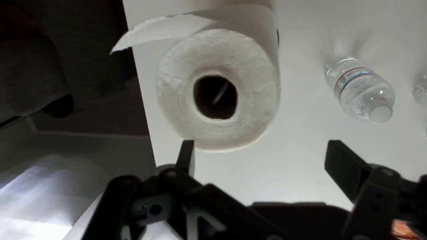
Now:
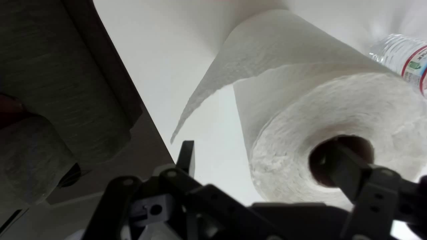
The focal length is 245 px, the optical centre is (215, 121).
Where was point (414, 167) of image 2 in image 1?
[264, 123]
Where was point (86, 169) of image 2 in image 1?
[79, 107]
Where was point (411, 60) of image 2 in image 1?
[343, 76]
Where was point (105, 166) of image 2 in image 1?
[96, 110]
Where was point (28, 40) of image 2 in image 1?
out of view
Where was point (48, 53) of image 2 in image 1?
out of view
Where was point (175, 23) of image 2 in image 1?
out of view
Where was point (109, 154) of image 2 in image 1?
[99, 95]
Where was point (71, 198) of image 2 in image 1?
[57, 130]
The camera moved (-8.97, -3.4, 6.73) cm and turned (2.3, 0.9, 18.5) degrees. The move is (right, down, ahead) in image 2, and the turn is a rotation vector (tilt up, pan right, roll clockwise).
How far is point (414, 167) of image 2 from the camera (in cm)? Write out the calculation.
In image 1: (264, 123)
Lens distortion: small
Corrected for the turn = (264, 123) rotated by (-2.3, -0.9, -18.5) degrees = (260, 118)
Parallax in x = 260 - 414 = -154 px
Pixels from centre = 260 - 215 = 45 px
Depth = (focal length * move right - pixels from centre * move ahead) / parallax = (245 * (-8.97) - 45 * 6.73) / (-154) = (-2197.65 - 302.85) / (-154) = -2500.5 / (-154) = 16.2 cm
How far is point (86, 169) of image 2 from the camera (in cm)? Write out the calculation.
In image 1: (79, 107)
Lens distortion: small
Corrected for the turn = (79, 107) rotated by (-2.3, -0.9, -18.5) degrees = (78, 162)
Parallax in x = 78 - 86 = -8 px, too small to triangulate
Depth ~ 152.0 cm
